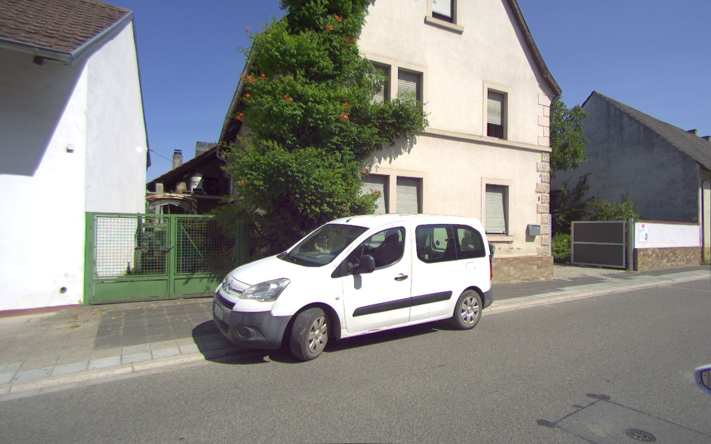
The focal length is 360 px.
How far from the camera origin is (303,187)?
23.1 ft

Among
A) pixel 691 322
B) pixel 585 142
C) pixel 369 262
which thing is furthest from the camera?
pixel 585 142

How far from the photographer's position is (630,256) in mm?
14225

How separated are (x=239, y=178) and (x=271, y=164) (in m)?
0.67

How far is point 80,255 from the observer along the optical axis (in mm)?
6365

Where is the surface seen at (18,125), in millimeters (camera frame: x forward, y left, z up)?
(5881, 5485, 1543)

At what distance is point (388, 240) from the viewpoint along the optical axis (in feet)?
16.8

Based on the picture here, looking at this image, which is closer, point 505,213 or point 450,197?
point 450,197

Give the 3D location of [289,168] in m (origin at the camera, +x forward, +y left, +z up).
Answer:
(6.78, 1.28, 1.01)

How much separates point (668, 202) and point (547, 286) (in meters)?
14.3

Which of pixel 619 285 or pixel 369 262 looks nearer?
pixel 369 262

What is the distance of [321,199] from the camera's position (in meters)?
7.39

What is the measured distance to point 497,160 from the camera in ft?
34.8

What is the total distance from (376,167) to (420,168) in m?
1.30

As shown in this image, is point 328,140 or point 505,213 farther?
point 505,213

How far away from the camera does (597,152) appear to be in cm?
2172

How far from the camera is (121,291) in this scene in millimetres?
6650

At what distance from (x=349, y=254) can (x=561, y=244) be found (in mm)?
16230

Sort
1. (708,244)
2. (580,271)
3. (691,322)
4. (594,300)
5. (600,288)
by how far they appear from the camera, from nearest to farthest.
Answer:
1. (691,322)
2. (594,300)
3. (600,288)
4. (580,271)
5. (708,244)

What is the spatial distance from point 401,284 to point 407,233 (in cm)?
70

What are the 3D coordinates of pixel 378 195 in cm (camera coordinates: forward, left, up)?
(898, -49, 69)

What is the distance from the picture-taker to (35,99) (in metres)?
6.02

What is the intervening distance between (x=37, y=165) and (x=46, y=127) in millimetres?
632
